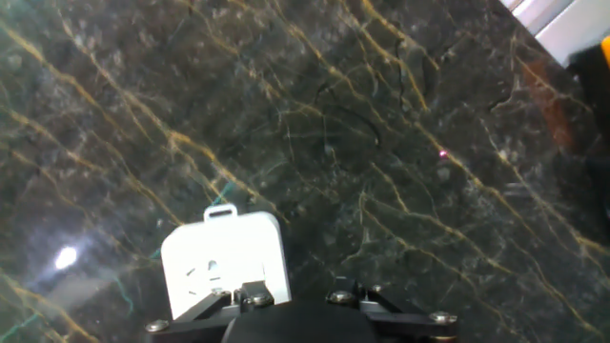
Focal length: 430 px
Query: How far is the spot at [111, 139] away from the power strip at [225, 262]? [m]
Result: 0.109m
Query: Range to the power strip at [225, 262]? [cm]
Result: 26.2cm
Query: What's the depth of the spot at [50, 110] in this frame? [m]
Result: 0.278m
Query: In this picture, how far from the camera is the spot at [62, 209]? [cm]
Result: 28.2cm
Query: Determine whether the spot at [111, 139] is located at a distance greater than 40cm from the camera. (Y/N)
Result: N
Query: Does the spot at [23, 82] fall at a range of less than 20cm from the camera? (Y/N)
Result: N
